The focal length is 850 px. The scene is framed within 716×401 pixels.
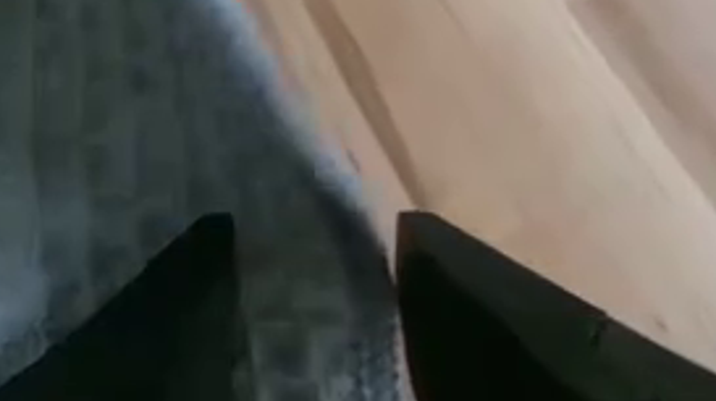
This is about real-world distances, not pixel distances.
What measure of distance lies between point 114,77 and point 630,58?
0.094 m

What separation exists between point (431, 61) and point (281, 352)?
0.213 feet

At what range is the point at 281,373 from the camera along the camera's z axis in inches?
4.33

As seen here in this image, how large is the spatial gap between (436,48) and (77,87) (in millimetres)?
66

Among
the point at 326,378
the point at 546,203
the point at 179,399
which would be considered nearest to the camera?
the point at 179,399

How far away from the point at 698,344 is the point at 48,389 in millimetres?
104

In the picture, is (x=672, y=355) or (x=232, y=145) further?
(x=232, y=145)

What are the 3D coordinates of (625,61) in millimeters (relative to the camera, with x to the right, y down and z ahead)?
(48, -26, 161)

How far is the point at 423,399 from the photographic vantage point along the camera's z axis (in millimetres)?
100

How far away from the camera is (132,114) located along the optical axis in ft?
0.391

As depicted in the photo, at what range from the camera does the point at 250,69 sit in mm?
127

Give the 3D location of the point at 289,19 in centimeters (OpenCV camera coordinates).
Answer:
(-1.3, -3.3, 15.2)

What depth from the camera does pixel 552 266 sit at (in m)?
0.139

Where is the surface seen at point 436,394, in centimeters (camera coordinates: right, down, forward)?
(0.8, 2.0, 9.5)

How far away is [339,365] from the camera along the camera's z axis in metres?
0.113

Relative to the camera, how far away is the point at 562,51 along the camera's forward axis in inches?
6.29

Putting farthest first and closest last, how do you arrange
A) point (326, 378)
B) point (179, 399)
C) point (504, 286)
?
point (326, 378), point (504, 286), point (179, 399)

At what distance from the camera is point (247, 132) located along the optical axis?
0.122 metres

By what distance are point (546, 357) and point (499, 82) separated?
0.088m

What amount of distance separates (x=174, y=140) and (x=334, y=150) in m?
0.030

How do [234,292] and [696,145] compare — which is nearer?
[234,292]

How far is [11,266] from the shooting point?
109mm

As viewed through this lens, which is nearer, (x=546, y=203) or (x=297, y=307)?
(x=297, y=307)
